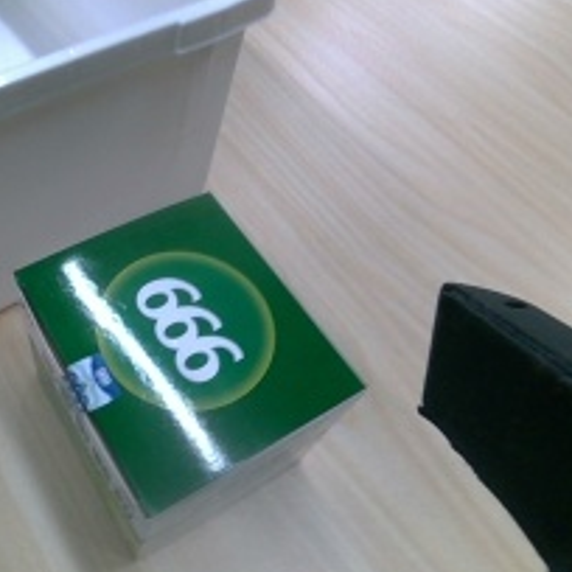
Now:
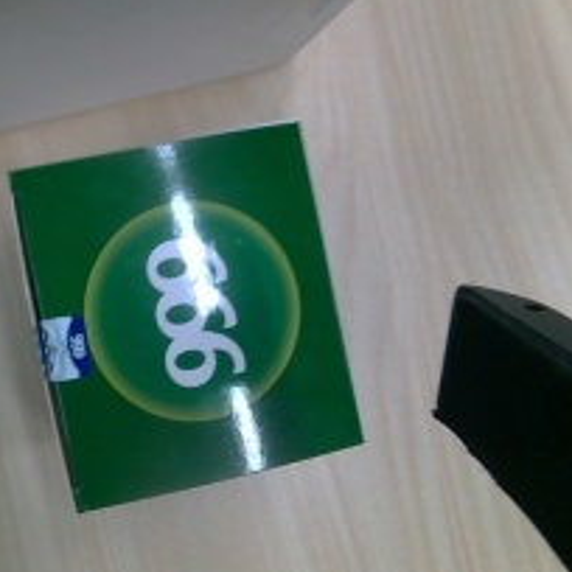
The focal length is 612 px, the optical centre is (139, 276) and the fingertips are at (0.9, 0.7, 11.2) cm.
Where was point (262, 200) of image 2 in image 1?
[208, 242]
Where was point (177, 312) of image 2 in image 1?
[173, 329]
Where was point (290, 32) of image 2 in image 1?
[186, 164]
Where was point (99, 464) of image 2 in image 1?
[151, 465]
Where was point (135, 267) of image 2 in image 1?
[129, 307]
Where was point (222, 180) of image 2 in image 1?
[173, 236]
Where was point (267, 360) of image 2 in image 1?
[257, 348]
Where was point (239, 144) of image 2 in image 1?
[176, 211]
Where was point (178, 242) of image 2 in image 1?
[155, 282]
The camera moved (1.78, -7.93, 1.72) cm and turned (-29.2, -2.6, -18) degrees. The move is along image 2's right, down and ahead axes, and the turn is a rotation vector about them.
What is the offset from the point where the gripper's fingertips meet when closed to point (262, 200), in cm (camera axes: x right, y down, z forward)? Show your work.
Same point in image 1: (208, 242)
Lens distortion: small
Corrected for the turn = (208, 242) rotated by (29.2, 2.6, 18) degrees = (314, -72)
Disparity in y = -72 − 200 = -272 px
Pixels from centre = -72 − 276 = -348 px
Depth = (focal length × move down − pixels from centre × move ahead) / disparity = (612 × (-7.93) − (-348) × 1.72) / (-272) = (-4853.16 − (-598.56)) / (-272) = -4254.6 / (-272) = 15.6 cm
Right of the camera = (x − centre x) × depth / focal length = (262 − 139) × 15.6 / 612 = 3.1 cm
Down from the camera = (y − centre y) × depth / focal length = (200 − 276) × 15.6 / 612 = -1.9 cm
Offset = (right, down, depth) − fingertips = (3.1, -1.9, 15.6) − (0.9, 0.7, 11.2) = (2.2, -2.6, 4.4) cm
Would the fingertips close on that exact spot? no
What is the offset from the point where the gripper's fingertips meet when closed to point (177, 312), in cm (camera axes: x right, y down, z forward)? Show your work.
Same point in image 1: (173, 329)
Lens distortion: small
Corrected for the turn = (173, 329) rotated by (29.2, 2.6, 18) degrees = (238, 20)
Disparity in y = 20 − 312 = -292 px
Pixels from centre = 20 − 276 = -256 px
Depth = (focal length × move down − pixels from centre × move ahead) / disparity = (612 × (-7.93) − (-256) × 1.72) / (-292) = (-4853.16 − (-440.32)) / (-292) = -4412.84 / (-292) = 15.1 cm
Right of the camera = (x − centre x) × depth / focal length = (177 − 139) × 15.1 / 612 = 0.9 cm
Down from the camera = (y − centre y) × depth / focal length = (312 − 276) × 15.1 / 612 = 0.9 cm
Offset = (right, down, depth) − fingertips = (0.9, 0.9, 15.1) − (0.9, 0.7, 11.2) = (0.0, 0.2, 3.9) cm
Would the fingertips close on that exact spot? no
